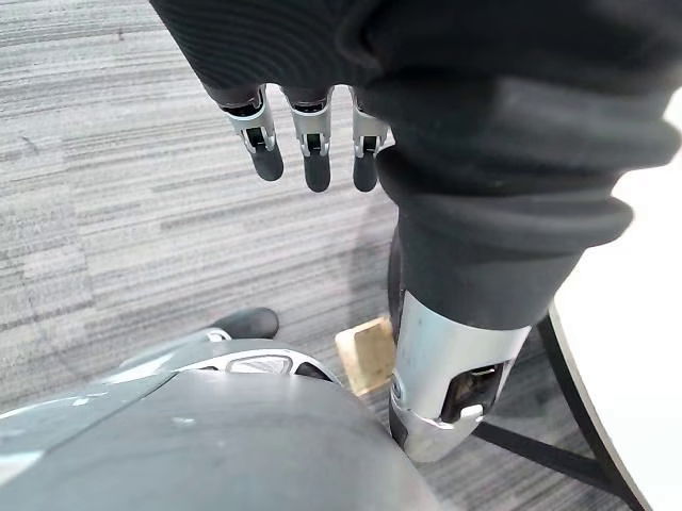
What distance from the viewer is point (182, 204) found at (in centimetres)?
57.7

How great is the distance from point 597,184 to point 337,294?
1.824 ft

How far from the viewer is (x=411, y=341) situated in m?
0.087

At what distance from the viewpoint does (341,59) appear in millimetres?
67

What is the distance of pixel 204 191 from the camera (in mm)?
589

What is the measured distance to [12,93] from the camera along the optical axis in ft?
1.808

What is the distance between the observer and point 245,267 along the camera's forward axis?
22.83 inches

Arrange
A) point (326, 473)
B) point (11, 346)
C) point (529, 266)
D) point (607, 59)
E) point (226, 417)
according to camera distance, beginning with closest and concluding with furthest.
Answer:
point (607, 59), point (529, 266), point (326, 473), point (226, 417), point (11, 346)

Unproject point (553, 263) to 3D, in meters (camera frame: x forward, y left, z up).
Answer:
(0.068, -0.043, 0.000)

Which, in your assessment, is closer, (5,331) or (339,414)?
(339,414)

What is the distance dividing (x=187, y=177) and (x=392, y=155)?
61.6cm

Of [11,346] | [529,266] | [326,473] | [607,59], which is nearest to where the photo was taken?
[607,59]

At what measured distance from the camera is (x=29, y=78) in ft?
1.845

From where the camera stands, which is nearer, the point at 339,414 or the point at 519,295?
the point at 519,295

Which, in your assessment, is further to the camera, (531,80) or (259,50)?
(259,50)

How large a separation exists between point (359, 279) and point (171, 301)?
1.086ft

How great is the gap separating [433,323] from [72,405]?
0.142m

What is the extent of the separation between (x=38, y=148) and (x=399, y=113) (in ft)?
2.443

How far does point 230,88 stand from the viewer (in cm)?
10.0

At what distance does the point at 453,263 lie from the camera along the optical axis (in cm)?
7.0

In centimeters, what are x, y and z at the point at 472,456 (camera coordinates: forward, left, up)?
(59.6, -22.6, -35.2)

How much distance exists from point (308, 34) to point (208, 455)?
0.349 feet

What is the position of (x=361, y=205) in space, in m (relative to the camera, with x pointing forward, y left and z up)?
(0.649, -0.024, 0.120)
